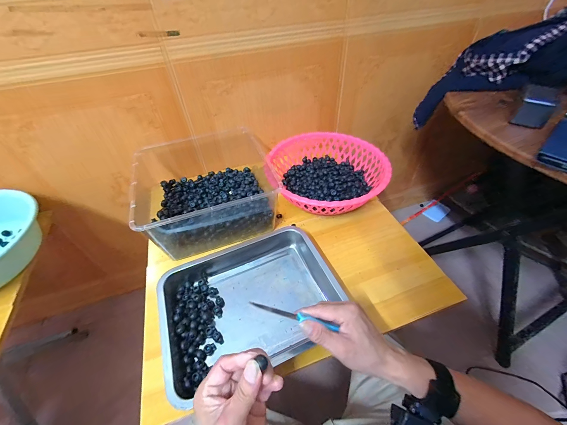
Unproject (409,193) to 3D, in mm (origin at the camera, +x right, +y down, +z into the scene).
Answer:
(665, -101, 1315)

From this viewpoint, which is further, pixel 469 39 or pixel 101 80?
pixel 469 39

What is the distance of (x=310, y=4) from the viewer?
0.585 meters

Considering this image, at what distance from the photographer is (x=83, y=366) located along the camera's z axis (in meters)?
0.852

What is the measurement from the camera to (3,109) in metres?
0.542

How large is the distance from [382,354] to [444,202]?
1267mm

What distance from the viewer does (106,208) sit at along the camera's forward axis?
0.778 m

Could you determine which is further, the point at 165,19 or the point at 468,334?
the point at 468,334

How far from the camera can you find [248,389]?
0.251 m

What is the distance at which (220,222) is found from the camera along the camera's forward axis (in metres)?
0.541

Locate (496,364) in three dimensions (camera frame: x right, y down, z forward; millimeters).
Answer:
(727, 520, 853)

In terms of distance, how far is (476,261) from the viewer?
1091 mm

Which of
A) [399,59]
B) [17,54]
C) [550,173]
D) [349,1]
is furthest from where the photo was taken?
[399,59]

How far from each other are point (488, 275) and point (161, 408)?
1.232 meters

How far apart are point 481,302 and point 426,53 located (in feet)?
3.043

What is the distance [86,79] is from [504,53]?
92.5 centimetres

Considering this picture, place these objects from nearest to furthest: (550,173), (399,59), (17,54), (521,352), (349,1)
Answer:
(550,173)
(17,54)
(349,1)
(399,59)
(521,352)

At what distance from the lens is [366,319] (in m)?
0.336

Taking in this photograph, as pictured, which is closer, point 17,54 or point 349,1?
point 17,54

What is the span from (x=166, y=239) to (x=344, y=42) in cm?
66.4

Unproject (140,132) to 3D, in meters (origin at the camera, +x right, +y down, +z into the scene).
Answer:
(-0.364, -0.204, 0.637)

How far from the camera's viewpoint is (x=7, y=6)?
437 millimetres

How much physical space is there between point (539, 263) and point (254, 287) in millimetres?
1290
